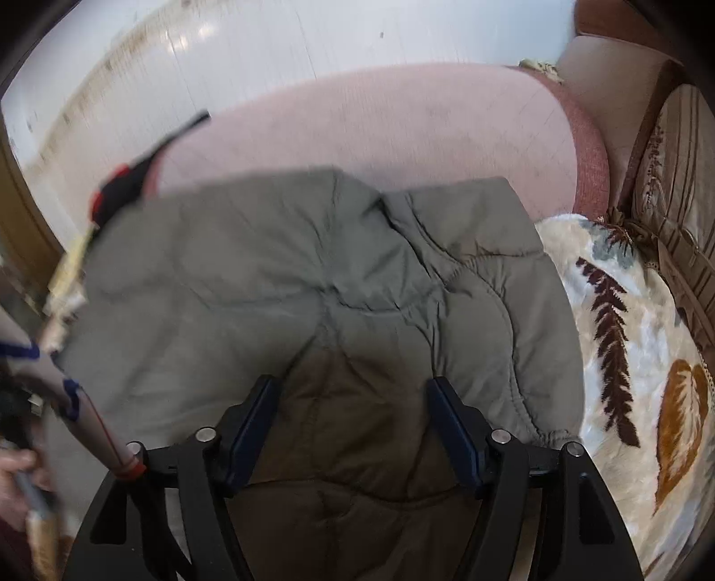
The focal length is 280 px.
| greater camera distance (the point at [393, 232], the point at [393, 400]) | The point at [393, 232] |
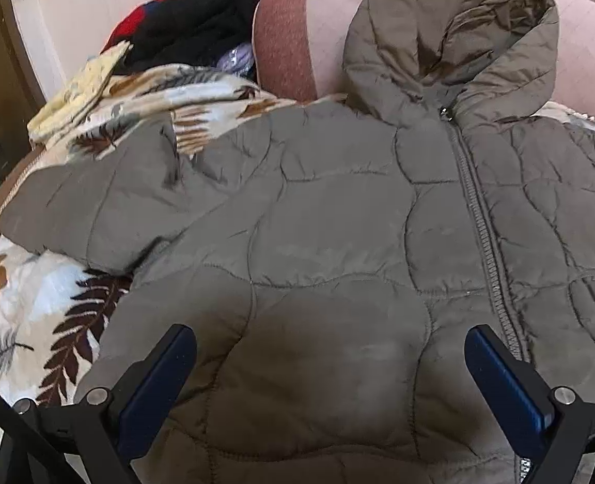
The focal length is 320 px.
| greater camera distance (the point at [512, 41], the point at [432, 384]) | The point at [512, 41] |
